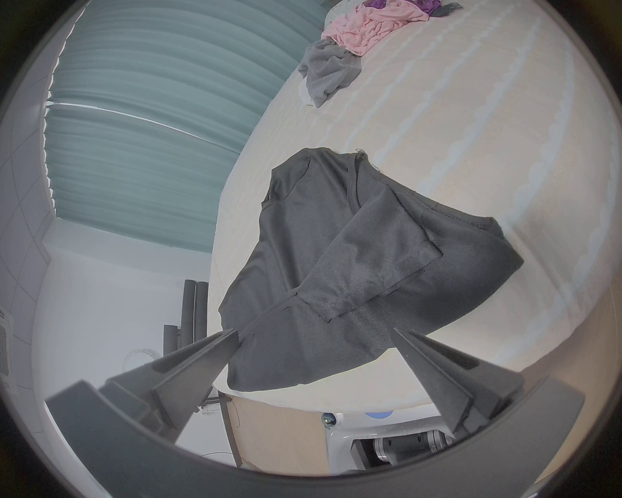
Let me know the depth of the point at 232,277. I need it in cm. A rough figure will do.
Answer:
53 cm
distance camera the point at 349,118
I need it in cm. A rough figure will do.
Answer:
24 cm
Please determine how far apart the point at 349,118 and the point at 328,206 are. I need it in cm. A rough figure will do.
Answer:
17 cm
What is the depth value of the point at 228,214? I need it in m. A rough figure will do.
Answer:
0.80 m
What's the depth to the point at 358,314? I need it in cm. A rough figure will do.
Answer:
16 cm
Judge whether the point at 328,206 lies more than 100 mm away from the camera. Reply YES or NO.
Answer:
YES
